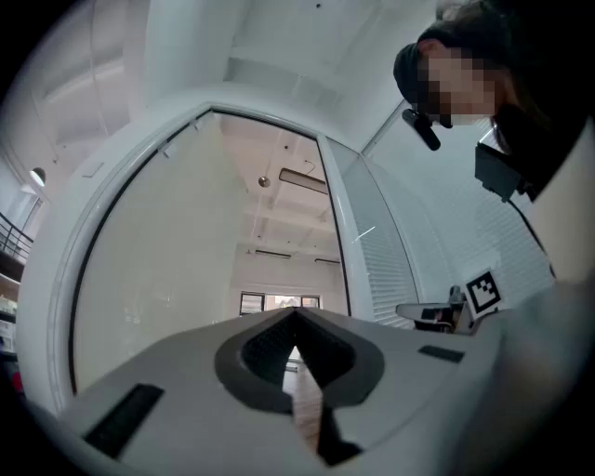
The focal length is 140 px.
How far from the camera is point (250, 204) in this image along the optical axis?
10.884 ft

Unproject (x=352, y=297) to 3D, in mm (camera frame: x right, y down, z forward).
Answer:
(181, 201, 430)

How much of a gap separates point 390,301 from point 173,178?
1.22m

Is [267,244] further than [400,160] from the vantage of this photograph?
Yes

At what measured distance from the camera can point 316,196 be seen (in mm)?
3213

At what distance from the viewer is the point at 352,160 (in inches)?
37.95

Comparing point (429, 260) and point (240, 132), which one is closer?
point (429, 260)

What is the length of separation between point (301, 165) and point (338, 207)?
232.0cm

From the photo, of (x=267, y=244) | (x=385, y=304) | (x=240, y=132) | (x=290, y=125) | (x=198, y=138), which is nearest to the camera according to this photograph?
(x=385, y=304)

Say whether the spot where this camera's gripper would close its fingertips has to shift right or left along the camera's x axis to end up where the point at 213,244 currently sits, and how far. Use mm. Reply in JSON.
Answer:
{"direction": "left", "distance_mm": 632}

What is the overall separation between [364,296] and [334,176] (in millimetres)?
593

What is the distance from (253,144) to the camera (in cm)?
214.5

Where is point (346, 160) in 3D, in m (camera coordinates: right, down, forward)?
(0.346, -0.562, 0.913)

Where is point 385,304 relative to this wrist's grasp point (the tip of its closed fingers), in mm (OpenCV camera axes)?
(354, 226, 389)

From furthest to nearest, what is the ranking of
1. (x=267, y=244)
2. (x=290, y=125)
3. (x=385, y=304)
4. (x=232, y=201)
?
(x=267, y=244), (x=232, y=201), (x=290, y=125), (x=385, y=304)

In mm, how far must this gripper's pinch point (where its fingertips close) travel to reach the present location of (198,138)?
1145

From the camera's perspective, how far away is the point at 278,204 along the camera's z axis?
3.44m

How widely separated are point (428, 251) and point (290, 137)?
2.46 m

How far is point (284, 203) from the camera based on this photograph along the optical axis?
11.191ft

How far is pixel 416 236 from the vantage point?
0.66 metres

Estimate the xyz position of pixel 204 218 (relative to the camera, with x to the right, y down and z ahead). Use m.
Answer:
(-0.637, -0.129, 0.850)

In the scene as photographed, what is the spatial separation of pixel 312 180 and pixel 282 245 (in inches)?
119.45

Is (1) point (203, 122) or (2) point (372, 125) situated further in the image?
(2) point (372, 125)

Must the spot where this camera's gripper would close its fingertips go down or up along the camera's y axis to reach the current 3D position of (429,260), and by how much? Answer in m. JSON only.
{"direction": "down", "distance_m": 0.068}

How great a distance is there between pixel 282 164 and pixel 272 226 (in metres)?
1.93

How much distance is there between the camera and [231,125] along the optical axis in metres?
1.80

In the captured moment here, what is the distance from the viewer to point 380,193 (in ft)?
2.86
